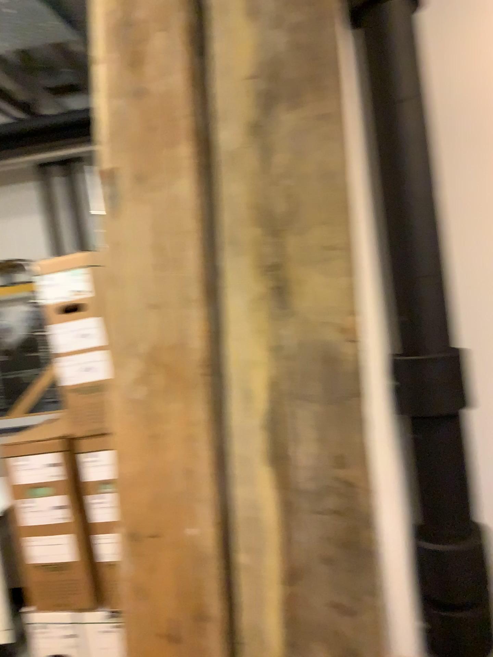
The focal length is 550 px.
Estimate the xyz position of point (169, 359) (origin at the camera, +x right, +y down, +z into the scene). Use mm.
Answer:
(-166, 83, 1196)

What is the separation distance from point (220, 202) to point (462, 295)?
0.79 m

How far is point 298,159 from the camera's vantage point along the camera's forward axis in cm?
106

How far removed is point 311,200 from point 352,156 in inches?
4.3

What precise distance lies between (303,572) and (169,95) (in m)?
1.01

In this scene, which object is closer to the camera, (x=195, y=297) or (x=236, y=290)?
(x=236, y=290)

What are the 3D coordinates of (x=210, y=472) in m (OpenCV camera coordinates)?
(-0.07, 0.31, 1.11)

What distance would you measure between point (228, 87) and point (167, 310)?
48 cm

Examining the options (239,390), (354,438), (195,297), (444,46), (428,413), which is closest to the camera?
(354,438)

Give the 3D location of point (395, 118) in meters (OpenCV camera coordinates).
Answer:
(0.40, -0.55, 1.47)

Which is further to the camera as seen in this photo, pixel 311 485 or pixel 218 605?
pixel 218 605

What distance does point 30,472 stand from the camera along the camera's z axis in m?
1.87

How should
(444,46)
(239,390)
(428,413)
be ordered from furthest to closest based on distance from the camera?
1. (444,46)
2. (428,413)
3. (239,390)

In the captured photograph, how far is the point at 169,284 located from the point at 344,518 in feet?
1.95

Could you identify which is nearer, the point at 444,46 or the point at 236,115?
the point at 236,115

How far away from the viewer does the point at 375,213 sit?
1.14m

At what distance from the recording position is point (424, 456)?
1530 millimetres

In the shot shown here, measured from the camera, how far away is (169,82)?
1179 mm

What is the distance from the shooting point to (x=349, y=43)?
107 centimetres

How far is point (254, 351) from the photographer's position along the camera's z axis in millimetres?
1066

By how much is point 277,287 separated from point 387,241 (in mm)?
335

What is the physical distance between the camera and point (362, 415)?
100cm

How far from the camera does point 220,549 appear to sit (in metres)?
1.09
